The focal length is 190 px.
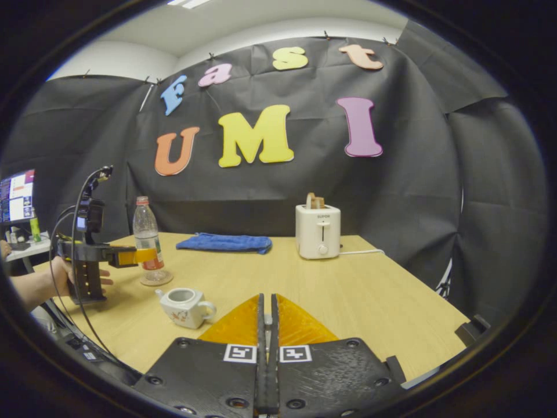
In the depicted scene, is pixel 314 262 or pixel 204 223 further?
pixel 204 223

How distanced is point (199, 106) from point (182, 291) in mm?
1066

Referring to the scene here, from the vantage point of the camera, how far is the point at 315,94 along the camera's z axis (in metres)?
0.675

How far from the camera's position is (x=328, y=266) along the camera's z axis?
46.7cm

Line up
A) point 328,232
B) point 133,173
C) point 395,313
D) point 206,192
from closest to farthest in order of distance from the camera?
point 395,313
point 328,232
point 206,192
point 133,173

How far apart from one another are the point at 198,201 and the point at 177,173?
233 mm

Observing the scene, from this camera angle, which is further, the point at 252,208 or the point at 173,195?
the point at 173,195

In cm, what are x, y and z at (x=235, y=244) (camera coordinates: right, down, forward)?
(-15.1, 14.1, 63.2)

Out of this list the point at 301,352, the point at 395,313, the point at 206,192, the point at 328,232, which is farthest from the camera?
the point at 206,192

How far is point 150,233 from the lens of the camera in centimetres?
34.4

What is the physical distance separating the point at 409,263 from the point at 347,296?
51.1 centimetres

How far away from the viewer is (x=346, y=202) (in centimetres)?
70.5

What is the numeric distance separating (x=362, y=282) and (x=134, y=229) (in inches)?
21.29

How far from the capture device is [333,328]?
0.699ft

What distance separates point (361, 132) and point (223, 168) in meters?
0.627

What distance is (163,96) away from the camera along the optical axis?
0.907 metres

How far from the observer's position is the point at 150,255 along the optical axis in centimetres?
31.6

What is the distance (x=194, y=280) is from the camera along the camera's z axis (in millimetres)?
381

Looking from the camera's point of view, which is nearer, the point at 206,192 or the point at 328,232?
the point at 328,232

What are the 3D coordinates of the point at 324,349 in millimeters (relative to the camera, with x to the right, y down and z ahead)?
(23, 76, 62)

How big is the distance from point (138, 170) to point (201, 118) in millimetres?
537

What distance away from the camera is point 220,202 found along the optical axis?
806mm

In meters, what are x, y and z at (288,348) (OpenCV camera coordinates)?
(0.006, 0.077, 0.065)
